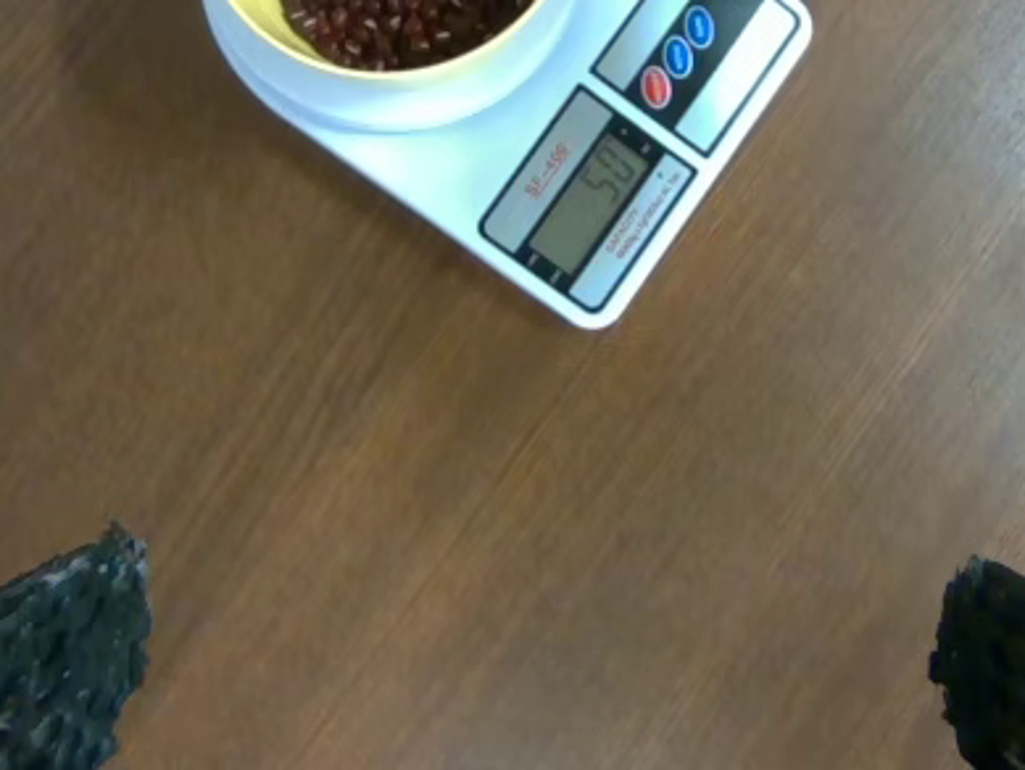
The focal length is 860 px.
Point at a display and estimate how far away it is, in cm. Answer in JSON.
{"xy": [599, 191], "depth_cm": 31.9}
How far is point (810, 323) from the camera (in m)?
0.334
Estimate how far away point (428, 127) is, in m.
0.310
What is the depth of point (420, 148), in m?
0.315
